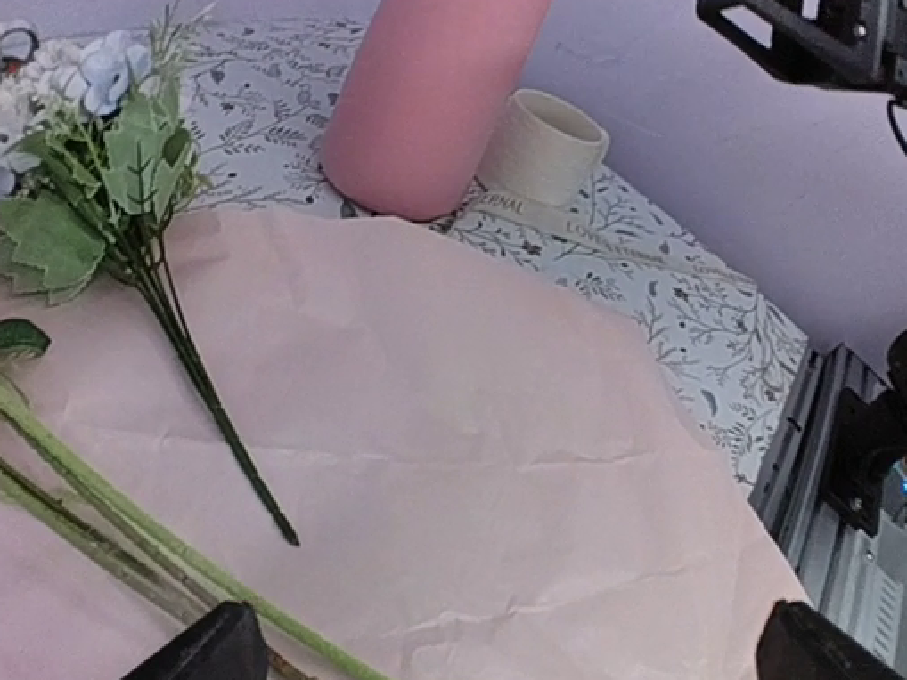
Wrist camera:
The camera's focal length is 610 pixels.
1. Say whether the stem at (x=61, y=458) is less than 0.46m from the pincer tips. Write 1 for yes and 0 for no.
1
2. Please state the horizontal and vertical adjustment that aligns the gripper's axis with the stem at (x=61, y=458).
0.182m left; 0.042m down
